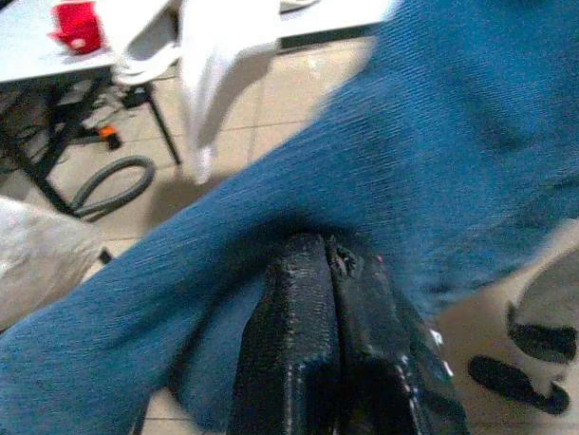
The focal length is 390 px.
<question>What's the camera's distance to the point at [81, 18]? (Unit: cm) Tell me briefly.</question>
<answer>Close to 56.9 cm.</answer>
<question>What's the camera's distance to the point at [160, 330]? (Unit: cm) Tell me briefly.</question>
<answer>Close to 9.4 cm.</answer>
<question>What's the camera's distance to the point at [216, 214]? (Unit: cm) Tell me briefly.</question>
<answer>Close to 8.9 cm.</answer>
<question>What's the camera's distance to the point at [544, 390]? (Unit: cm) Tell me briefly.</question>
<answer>Close to 75.0 cm.</answer>
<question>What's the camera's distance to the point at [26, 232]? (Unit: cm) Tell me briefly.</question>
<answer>Close to 55.8 cm.</answer>
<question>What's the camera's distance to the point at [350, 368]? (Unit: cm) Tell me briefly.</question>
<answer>Close to 5.9 cm.</answer>
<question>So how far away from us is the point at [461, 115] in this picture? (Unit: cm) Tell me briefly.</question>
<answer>Roughly 9.6 cm.</answer>
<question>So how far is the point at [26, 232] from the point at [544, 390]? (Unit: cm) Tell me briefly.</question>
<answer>Estimated: 96.2 cm.</answer>
